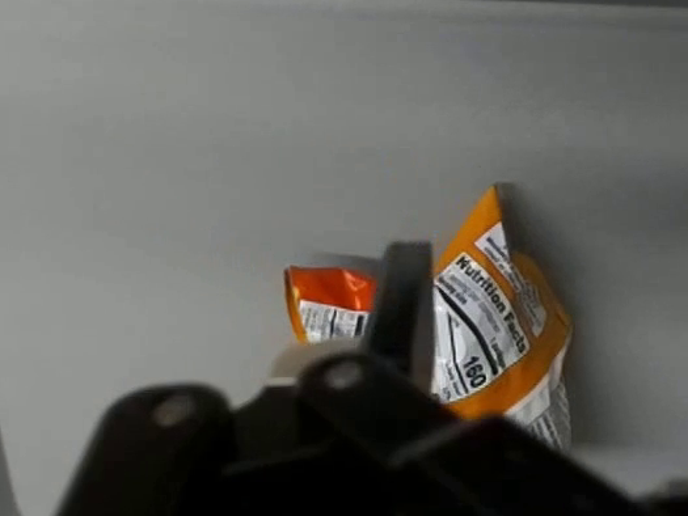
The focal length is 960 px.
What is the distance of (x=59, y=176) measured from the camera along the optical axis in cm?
38.4

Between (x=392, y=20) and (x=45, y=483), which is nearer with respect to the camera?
(x=392, y=20)

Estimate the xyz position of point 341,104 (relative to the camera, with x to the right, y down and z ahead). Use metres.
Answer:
(-0.001, -0.056, 0.349)

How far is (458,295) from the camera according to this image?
325 millimetres

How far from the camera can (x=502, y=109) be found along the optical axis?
338 mm

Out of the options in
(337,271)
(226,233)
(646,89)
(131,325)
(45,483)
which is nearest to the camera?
(646,89)

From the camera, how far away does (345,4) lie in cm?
33.1

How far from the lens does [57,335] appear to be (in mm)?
420

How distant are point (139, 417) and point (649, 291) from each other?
11.28 inches

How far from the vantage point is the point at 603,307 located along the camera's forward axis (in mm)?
369

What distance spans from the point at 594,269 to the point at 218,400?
0.888ft

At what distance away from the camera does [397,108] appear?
0.346 meters

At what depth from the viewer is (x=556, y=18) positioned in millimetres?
319

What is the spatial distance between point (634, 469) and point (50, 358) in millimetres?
249

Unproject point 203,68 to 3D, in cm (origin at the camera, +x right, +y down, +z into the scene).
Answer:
(-4.9, -6.8, 35.2)

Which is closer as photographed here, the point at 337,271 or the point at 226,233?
the point at 337,271

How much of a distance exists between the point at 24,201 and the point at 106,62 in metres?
0.069

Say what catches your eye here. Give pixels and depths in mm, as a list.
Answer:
- snack bag (496, 321): 323 mm
